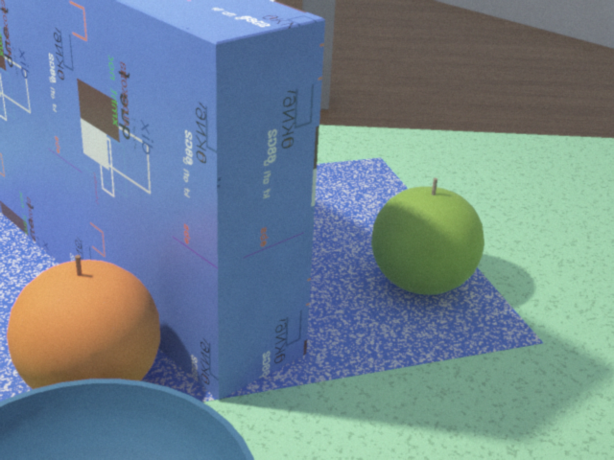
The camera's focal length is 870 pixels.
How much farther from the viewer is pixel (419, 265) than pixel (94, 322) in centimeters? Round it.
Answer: about 10 centimetres
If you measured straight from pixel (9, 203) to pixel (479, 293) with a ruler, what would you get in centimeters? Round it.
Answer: about 31 centimetres
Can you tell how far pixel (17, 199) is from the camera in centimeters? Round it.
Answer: about 56 centimetres
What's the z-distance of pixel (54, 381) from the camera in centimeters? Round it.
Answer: about 39 centimetres
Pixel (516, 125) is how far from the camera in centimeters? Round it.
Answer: about 291 centimetres
